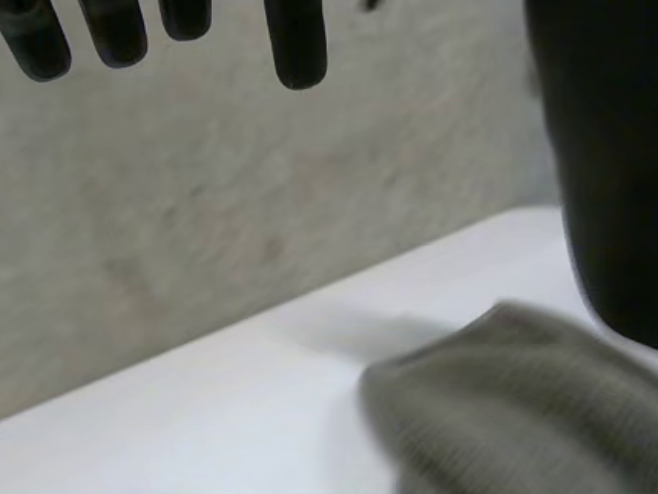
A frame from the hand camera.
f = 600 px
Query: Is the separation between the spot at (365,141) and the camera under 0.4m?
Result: no
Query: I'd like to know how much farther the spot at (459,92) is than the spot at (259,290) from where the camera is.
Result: 0.149m
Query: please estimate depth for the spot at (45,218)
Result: 0.602m
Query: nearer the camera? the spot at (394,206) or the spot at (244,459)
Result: the spot at (244,459)
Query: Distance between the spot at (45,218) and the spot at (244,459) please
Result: 0.322m
